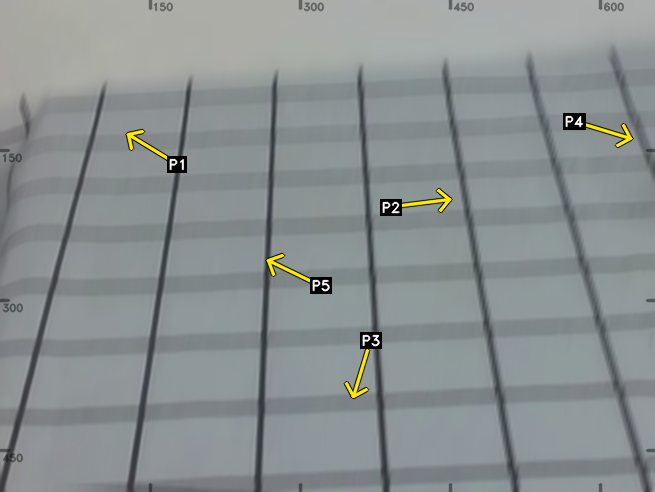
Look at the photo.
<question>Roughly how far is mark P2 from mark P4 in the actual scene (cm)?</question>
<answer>roughly 12 cm</answer>
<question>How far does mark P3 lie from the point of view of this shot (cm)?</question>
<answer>Depth: 51 cm.</answer>
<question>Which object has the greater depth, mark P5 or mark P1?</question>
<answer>It's mark P1.</answer>
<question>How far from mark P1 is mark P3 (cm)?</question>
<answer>My estimate is 26 cm.</answer>
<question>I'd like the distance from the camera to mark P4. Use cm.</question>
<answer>Roughly 66 cm.</answer>
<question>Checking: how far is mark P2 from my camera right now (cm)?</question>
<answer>63 cm from the camera.</answer>
